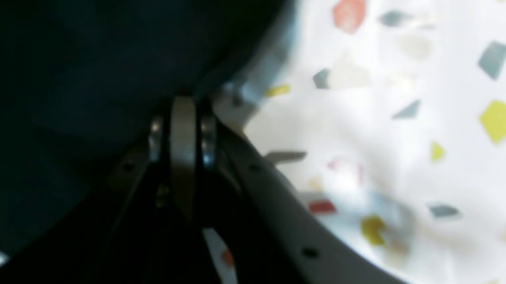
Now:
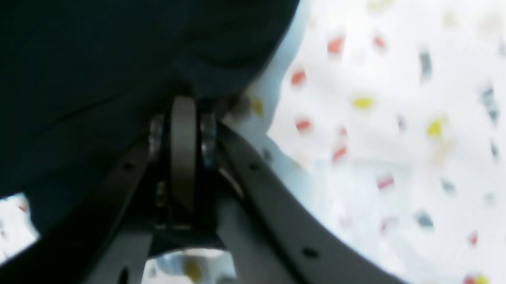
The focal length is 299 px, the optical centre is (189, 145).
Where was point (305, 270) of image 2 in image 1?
on the gripper
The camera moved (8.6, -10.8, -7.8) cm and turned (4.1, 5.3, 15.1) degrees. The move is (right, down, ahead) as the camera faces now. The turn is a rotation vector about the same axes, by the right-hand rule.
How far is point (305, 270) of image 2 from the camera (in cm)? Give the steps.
Match in image 1: it moves with the camera, so can't triangulate
Estimated depth: about 5.2 cm
